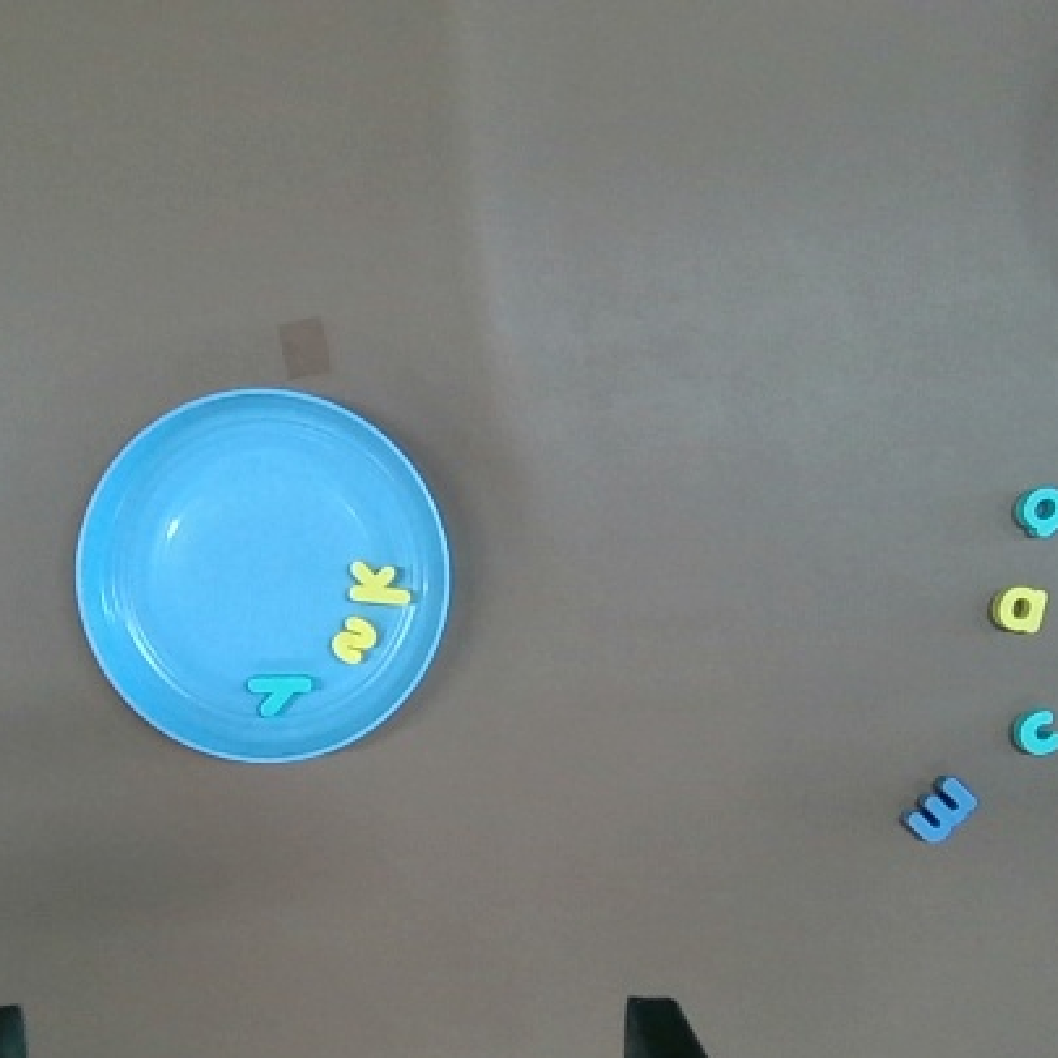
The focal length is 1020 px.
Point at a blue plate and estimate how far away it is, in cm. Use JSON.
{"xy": [249, 620], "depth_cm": 55.7}
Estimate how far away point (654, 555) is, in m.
0.558
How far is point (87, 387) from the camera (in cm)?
54.5
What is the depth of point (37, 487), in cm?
55.2
